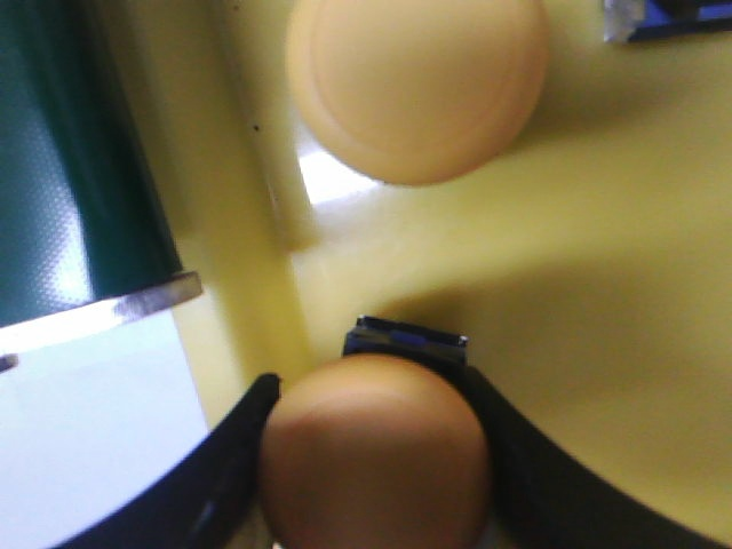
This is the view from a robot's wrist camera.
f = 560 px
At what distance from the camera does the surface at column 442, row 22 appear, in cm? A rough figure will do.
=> ~8 cm
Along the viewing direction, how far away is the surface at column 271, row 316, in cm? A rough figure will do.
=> ~16 cm
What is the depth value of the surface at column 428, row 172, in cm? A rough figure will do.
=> ~9 cm
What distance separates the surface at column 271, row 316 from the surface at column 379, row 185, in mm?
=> ~49 mm
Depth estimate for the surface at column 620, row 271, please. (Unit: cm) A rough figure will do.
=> ~16 cm
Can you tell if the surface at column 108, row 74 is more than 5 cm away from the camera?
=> yep
